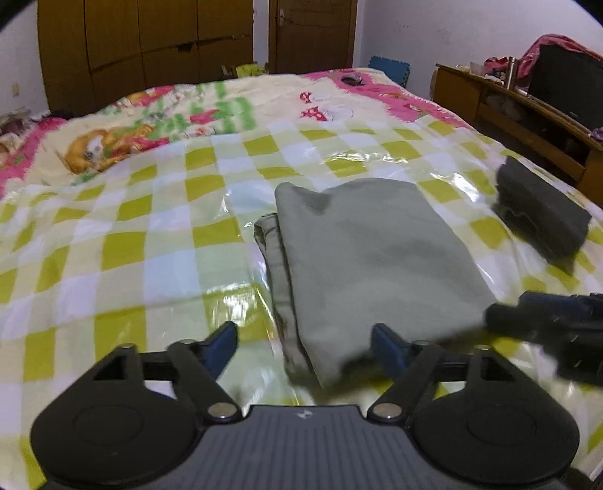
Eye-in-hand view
Prompt: In this picture, how far from the camera is the surface at (506, 192)?
Response: Approximately 34.5 cm.

Prompt: In this picture, how far from the camera is the surface at (418, 132)?
Response: Approximately 55.8 cm.

Prompt: In this picture, how far from the camera is the surface at (119, 238)?
Response: Approximately 28.3 cm.

Prompt: In this picture, how far from the camera is the surface at (433, 226)?
Response: Approximately 27.8 cm.

Prompt: In this picture, how far from the camera is the surface at (348, 242)?
Response: Approximately 27.1 cm.

